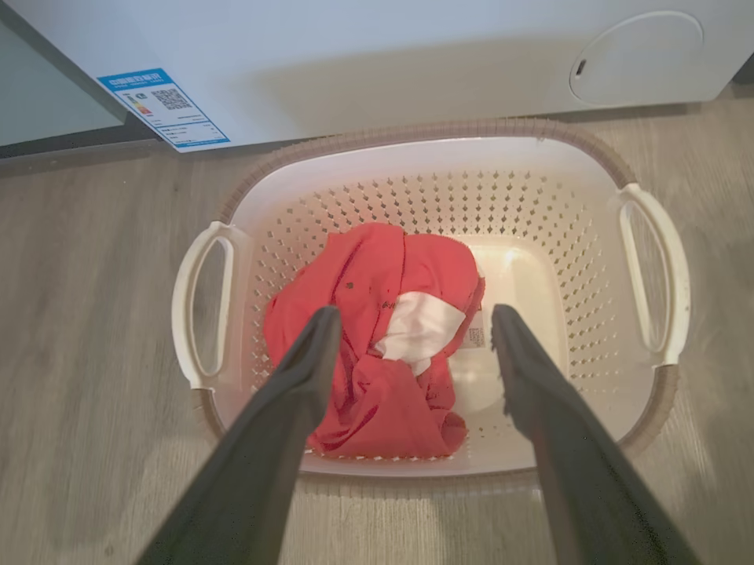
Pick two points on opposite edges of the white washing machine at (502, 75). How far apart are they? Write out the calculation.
Actual size ≈ 59.1 cm
Edge pixels: (89, 75), (732, 75)
Size in pixels = 732 − 89 = 643 px
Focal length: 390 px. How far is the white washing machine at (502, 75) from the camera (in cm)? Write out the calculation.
Depth = focal length × actual size / size in pixels = 390 × 59.1 / 643 = 35.8 cm
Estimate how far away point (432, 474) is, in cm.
21.7
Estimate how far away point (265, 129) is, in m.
0.412
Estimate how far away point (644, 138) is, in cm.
42.3
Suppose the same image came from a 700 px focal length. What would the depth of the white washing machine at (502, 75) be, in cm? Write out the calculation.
Depth = focal length × actual size / size in pixels = 700 × 59.1 / 643 = 64.3 cm
